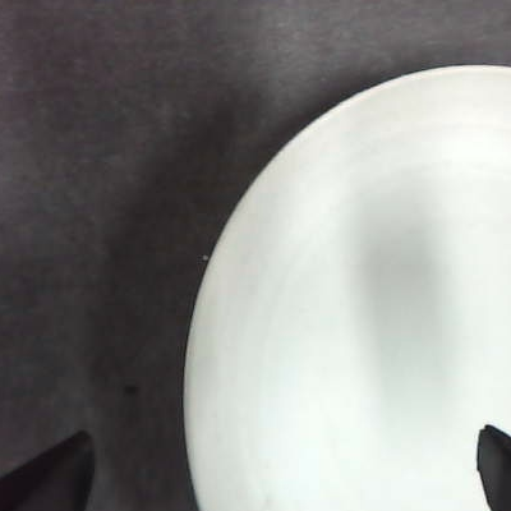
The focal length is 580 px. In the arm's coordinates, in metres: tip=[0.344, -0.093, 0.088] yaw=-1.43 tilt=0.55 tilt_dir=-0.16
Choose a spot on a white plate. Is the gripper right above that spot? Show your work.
White plate: at (455, 259)
Where the gripper would land: (258, 433)
Error right in the picture ≈ 0.071 m
Error up in the picture ≈ 0.059 m
Picture right, in the arm's axes = (cos(yaw), sin(yaw)) = (cos(-1.43), sin(-1.43)) = (0.140, -0.990)
Picture up, in the arm's axes = (-sin(yaw), cos(yaw)) = (0.990, 0.140)
Move = error right × picture right + error up × picture up = 0.071 × (0.140, -0.990) + 0.059 × (0.990, 0.140) = (0.068, -0.062) m
Goal = tip + move = (0.344, -0.093) + (0.068, -0.062) = (0.412, -0.155) m
Distance to move = √(0.068² + (-0.062)²) = 0.092 m
Lined up (within 0.02 m)? 0.092 ≥ 0.02, so no
